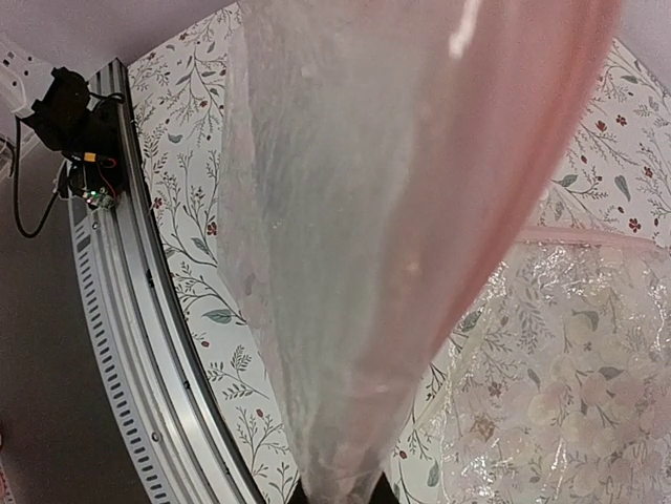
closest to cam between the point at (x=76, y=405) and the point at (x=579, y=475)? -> point at (x=579, y=475)
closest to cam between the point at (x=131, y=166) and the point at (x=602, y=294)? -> point at (x=602, y=294)
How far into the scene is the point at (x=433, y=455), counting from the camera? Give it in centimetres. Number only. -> 27.3
